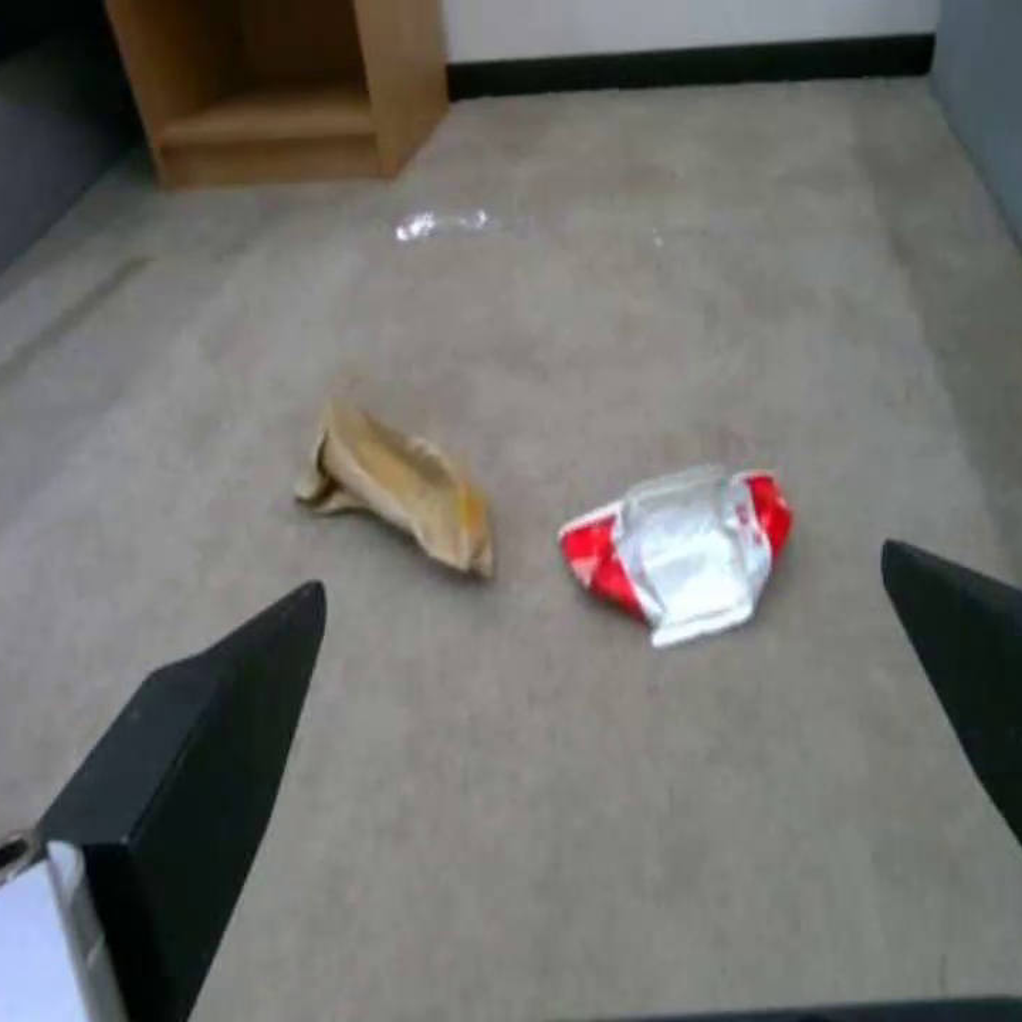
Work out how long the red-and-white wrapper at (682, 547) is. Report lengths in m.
approx. 0.144 metres
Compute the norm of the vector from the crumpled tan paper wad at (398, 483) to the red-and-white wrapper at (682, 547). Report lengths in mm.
approx. 205 millimetres
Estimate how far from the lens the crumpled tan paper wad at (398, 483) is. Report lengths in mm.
approx. 510 millimetres
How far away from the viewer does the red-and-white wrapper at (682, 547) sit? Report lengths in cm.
approx. 46.0 centimetres
